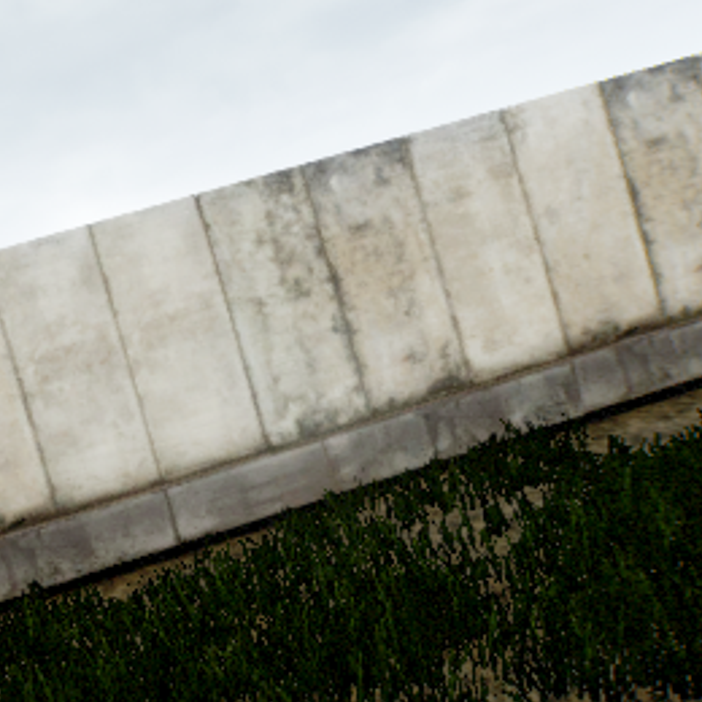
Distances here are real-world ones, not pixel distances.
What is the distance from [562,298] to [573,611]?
4.80 meters

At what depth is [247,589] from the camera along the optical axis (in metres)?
7.59

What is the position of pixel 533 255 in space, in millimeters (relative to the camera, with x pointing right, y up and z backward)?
(1985, 1148, -10564)

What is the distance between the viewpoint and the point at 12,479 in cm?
889

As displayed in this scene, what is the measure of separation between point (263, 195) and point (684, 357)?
532 centimetres

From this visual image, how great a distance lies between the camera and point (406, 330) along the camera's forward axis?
1016 cm

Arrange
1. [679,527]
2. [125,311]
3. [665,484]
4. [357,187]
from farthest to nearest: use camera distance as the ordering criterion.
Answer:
[357,187], [125,311], [665,484], [679,527]

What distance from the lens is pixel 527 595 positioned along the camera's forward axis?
6827mm

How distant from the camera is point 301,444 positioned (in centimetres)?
984

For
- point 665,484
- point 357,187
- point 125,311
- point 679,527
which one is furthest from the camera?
point 357,187

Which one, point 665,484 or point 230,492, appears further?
point 230,492

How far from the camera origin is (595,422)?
11036 millimetres

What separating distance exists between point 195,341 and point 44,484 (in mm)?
2254

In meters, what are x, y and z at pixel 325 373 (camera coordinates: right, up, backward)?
(-0.35, -0.23, -9.90)

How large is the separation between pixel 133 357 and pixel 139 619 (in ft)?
9.11

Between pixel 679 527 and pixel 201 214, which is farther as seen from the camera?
pixel 201 214

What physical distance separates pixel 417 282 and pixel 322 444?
2118 mm

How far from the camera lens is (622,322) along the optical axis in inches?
432

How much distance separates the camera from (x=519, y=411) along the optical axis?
1062 centimetres

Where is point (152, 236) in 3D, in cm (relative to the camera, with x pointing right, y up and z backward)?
(-218, 126, -915)

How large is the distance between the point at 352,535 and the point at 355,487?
1.62 m

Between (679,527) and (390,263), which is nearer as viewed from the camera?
(679,527)

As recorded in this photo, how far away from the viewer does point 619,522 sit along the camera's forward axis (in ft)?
24.6
